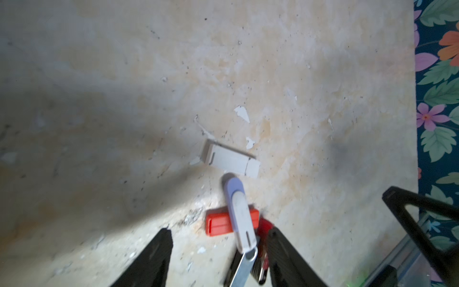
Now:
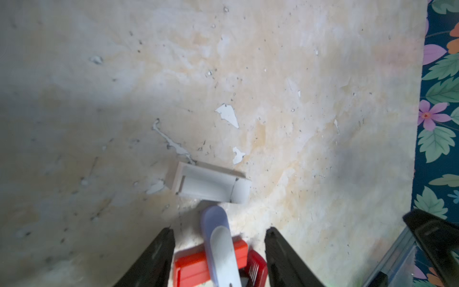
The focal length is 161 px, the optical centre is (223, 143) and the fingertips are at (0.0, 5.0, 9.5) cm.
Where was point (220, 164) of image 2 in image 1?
[237, 148]
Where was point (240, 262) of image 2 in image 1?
[254, 223]
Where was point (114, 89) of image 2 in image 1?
[173, 96]
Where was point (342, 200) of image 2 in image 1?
[341, 188]
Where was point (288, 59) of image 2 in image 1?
[286, 73]
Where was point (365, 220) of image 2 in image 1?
[367, 210]
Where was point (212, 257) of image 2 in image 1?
[233, 212]
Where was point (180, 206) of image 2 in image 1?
[210, 176]
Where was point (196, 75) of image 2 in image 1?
[221, 86]
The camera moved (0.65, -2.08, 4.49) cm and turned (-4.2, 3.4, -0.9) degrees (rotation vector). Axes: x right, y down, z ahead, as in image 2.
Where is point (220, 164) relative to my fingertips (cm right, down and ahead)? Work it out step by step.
Match in image 1: (237, 148)
Lens distortion: small
Without the rotation = (237, 148) rotated by (4.2, -3.4, 0.9) degrees = (227, 136)
Shift in y = 136 − 164 = -28 px
Pixels from centre = 136 − 143 = -7 px
Depth = (focal length × move down − pixels from centre × move ahead) / shift = (161 × (-2.08) − (-7) × 4.49) / (-28) = (-334.88 − (-31.43)) / (-28) = -303.45 / (-28) = 10.8 cm
Right of the camera = (x − centre x) × depth / focal length = (220 − 223) × 10.8 / 161 = -0.2 cm
Down from the camera = (y − centre y) × depth / focal length = (164 − 143) × 10.8 / 161 = 1.4 cm
From the fingertips = (right, down, depth) − fingertips = (-0.2, 1.4, 10.8) − (0.0, 5.0, 9.5) = (-0.2, -3.6, 1.3) cm
Between the fingers? no
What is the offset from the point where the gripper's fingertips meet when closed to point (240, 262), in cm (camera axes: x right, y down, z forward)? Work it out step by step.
Match in image 1: (254, 223)
Lens distortion: small
Without the rotation = (254, 223) rotated by (4.2, -3.4, 0.9) degrees = (242, 209)
Shift in y = 209 − 262 = -53 px
Pixels from centre = 209 − 143 = 66 px
Depth = (focal length × move down − pixels from centre × move ahead) / shift = (161 × (-2.08) − 66 × 4.49) / (-53) = (-334.88 − 296.34) / (-53) = -631.22 / (-53) = 11.9 cm
Right of the camera ≈ 1.3 cm
Down from the camera ≈ 8.2 cm
From the fingertips = (right, down, depth) − fingertips = (1.3, 8.2, 11.9) − (0.0, 5.0, 9.5) = (1.3, 3.2, 2.4) cm
Between the fingers? no
